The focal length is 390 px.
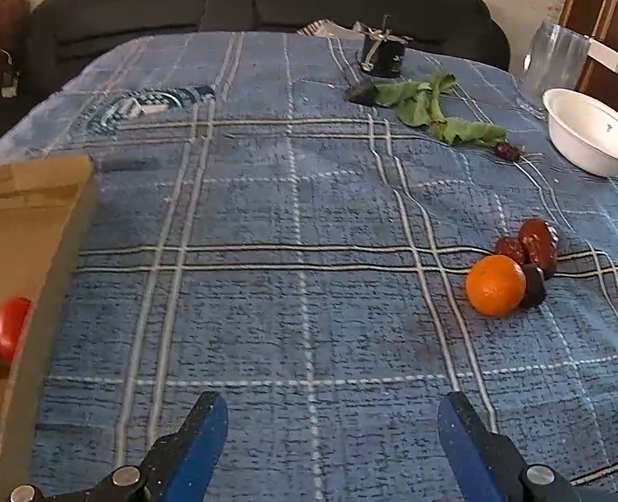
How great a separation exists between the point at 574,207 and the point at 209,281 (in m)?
0.327

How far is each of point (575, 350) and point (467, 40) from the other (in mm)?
1291

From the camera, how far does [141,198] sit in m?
0.256

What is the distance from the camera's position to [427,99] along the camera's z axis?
41.0cm

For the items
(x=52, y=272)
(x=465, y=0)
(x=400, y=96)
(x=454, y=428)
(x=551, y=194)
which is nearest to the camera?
(x=454, y=428)

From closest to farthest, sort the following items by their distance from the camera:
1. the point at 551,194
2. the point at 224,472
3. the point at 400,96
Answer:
1. the point at 224,472
2. the point at 551,194
3. the point at 400,96

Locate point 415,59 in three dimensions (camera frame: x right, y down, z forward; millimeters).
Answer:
(166, -316, 555)

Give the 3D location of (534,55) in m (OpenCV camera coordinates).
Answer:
(0.327, -0.306, 0.452)

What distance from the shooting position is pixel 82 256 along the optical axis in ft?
0.701

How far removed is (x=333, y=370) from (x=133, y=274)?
125 mm

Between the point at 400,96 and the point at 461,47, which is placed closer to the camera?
the point at 400,96

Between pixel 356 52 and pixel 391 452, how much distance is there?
0.569 metres

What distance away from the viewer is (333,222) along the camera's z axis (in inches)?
9.88

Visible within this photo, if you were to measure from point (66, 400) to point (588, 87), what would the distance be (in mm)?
1407

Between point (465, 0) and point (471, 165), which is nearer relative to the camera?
point (471, 165)

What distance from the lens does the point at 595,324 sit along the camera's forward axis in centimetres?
20.5

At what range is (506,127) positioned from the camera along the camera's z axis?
41.1 centimetres

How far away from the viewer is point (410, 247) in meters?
0.239

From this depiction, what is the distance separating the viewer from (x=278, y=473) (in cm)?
13.8

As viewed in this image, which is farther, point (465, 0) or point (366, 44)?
point (465, 0)

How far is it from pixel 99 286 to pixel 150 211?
0.226ft

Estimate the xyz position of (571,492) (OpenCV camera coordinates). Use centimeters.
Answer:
(5.3, 4.8, 5.3)

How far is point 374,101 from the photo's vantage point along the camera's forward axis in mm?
396
